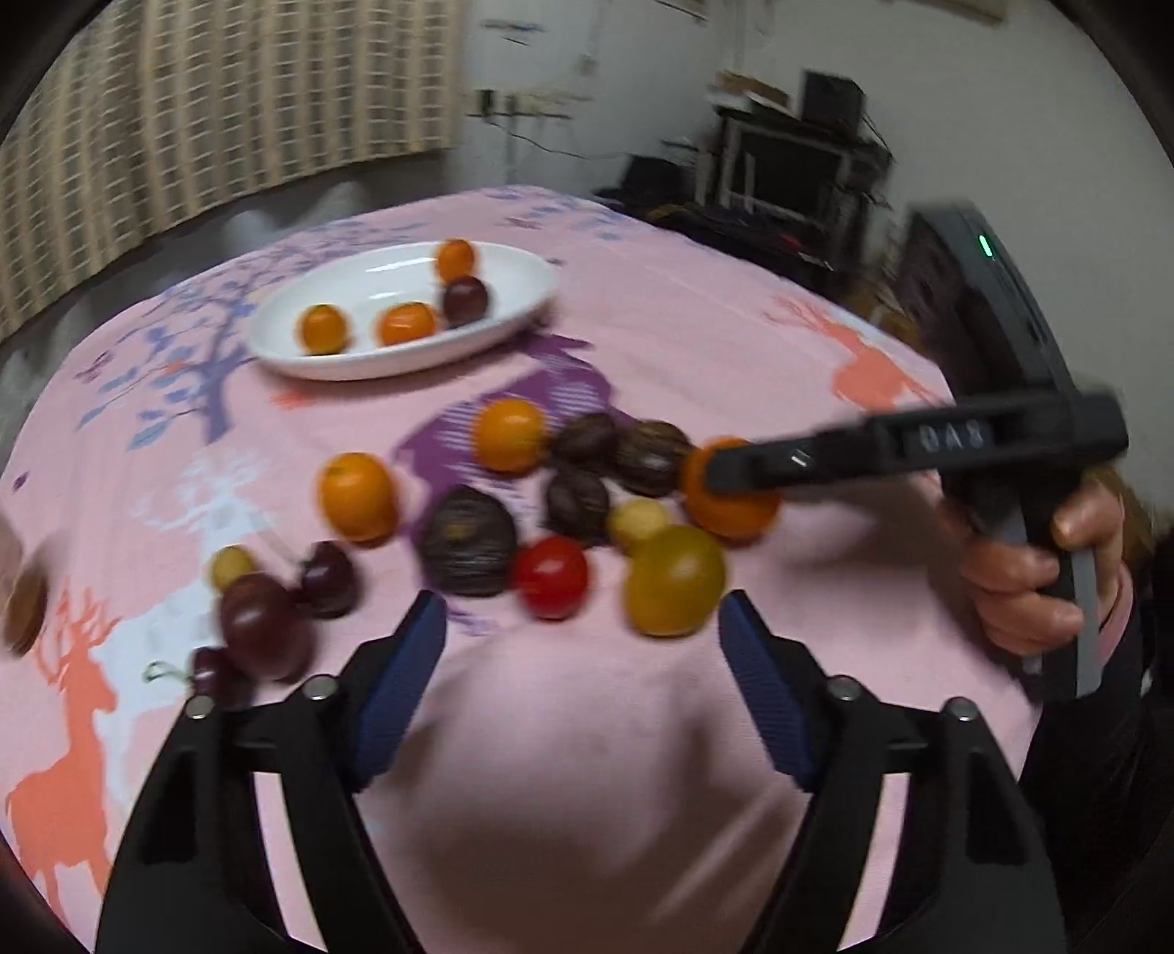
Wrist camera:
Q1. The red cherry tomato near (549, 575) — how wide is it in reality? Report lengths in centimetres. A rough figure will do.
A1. 3 cm

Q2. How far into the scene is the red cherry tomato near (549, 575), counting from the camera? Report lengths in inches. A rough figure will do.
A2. 6 in

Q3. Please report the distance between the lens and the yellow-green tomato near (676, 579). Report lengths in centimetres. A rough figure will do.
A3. 15 cm

